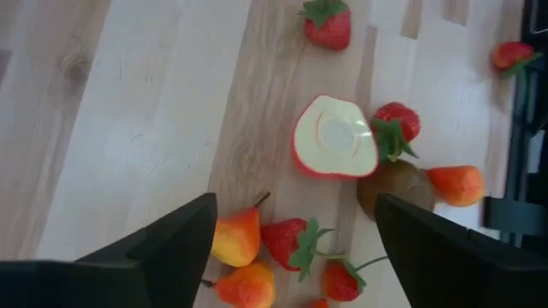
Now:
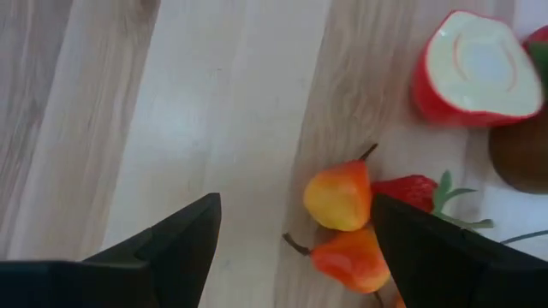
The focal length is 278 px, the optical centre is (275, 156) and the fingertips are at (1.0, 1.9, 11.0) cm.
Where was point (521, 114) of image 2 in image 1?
[361, 173]
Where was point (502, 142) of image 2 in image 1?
[364, 189]
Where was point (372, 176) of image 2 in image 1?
[265, 219]
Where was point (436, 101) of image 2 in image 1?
[300, 165]
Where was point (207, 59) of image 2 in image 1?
[128, 125]
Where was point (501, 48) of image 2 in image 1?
[350, 124]
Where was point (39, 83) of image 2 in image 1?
out of view
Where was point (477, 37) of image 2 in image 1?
[333, 115]
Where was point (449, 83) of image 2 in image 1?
[310, 152]
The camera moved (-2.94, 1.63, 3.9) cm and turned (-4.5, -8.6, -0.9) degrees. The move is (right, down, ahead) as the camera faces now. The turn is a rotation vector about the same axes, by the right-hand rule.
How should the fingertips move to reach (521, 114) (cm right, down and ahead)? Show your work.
Same point in image 1: (361, 173)
Lens distortion: small
Corrected for the turn = (361, 173) rotated by (4.5, 8.6, 0.9) degrees = (409, 153)
Disparity in x = 409 - 521 = -112 px
Pixels from centre = 409 - 275 = 134 px
Depth = (focal length · move right - pixels from centre · move ahead) / disparity = (278 · (-2.94) - 134 · 3.9) / (-112) = (-817.32 - 522.6) / (-112) = -1339.92 / (-112) = 12.0 cm
Right of the camera ≈ 10.8 cm
Down from the camera ≈ -1.9 cm
Offset = (right, down, depth) - fingertips = (10.8, -1.9, 12.0) - (1.0, 1.9, 11.0) = (9.8, -3.8, 1.0) cm
If I closed now, would that point be between the fingertips? no
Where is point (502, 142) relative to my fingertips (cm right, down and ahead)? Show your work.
Same point in image 1: (364, 189)
Lens distortion: small
Corrected for the turn = (364, 189) rotated by (4.5, 8.6, 0.9) degrees = (412, 170)
Disparity in x = 412 - 502 = -90 px
Pixels from centre = 412 - 275 = 137 px
Depth = (focal length · move right - pixels from centre · move ahead) / disparity = (278 · (-2.94) - 137 · 3.9) / (-90) = (-817.32 - 534.3) / (-90) = -1351.62 / (-90) = 15.0 cm
Right of the camera ≈ 12.4 cm
Down from the camera ≈ -0.8 cm
Offset = (right, down, depth) - fingertips = (12.4, -0.8, 15.0) - (1.0, 1.9, 11.0) = (11.4, -2.7, 4.0) cm
If I closed now, would that point be between the fingertips? no
